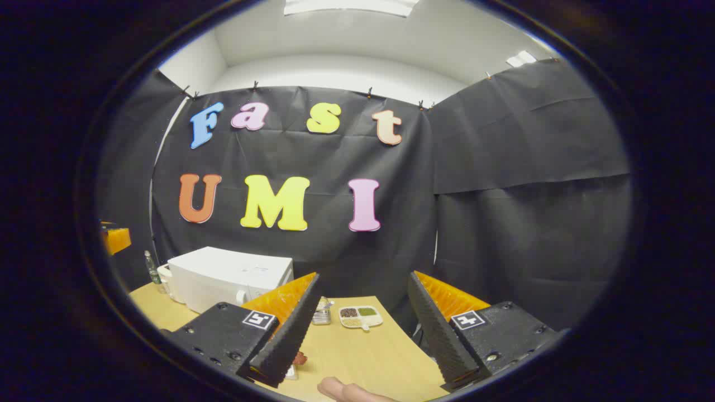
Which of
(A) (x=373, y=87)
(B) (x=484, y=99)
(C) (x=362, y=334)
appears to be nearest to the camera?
(C) (x=362, y=334)

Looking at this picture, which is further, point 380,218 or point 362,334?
point 380,218

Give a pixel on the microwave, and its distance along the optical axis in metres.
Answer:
[228, 276], 0.374 metres

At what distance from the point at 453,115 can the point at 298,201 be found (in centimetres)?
104.7

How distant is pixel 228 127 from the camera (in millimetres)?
765

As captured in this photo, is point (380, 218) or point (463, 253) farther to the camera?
point (380, 218)

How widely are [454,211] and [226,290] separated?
1028 mm

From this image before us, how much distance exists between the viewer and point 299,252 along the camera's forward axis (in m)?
0.825

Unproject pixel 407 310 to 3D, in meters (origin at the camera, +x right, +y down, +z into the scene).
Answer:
(0.295, 0.741, 0.893)

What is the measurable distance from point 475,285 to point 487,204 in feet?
1.410

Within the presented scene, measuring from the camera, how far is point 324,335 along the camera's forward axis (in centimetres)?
44.6

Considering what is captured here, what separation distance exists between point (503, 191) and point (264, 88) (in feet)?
4.997

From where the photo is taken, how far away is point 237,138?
78.9 centimetres

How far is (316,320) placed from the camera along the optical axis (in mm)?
522

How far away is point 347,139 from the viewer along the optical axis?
37.15 inches

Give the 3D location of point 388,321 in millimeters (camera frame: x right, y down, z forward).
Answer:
(113, 521, 557)

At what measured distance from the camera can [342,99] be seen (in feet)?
3.152

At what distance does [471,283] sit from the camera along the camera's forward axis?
2.113 ft

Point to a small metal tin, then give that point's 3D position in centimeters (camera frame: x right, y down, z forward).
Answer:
(321, 313), at (-14.8, 47.8, 56.2)
